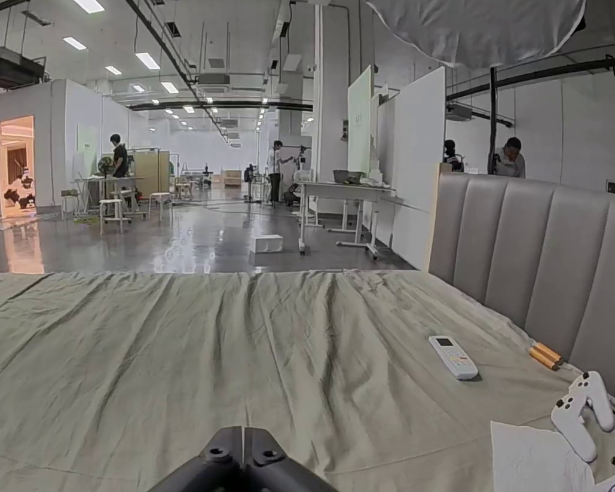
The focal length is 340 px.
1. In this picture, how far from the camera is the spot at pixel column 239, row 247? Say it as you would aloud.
Twelve feet.
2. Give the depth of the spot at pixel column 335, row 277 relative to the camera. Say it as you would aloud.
Three feet.
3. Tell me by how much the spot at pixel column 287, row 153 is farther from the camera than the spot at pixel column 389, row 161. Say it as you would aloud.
Eleven feet.
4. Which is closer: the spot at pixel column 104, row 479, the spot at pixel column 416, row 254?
The spot at pixel column 104, row 479.
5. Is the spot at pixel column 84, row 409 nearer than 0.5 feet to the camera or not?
No.
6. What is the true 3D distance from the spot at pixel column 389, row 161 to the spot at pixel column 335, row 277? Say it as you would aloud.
Ten feet.
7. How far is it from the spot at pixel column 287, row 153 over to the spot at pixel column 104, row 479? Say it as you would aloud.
Twenty-four feet.
